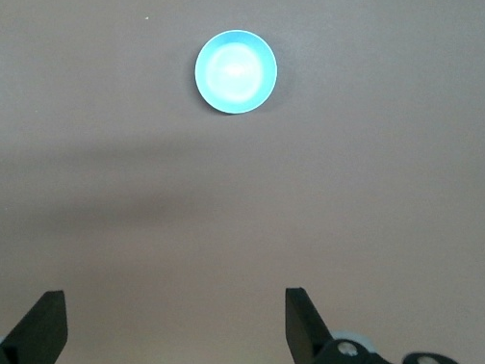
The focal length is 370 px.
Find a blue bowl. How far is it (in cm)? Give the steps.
Pixel: (238, 71)
Edge pixels: (236, 30), (236, 114)
Span in pixels = 114 - 30 = 84 px
Actual span ≈ 12.6 cm
Depth = focal length * actual span / span in pixels = 370 * 12.6 / 84 = 55.5 cm
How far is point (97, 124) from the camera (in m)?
0.610
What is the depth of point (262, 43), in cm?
56.5
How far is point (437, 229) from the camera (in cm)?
62.5
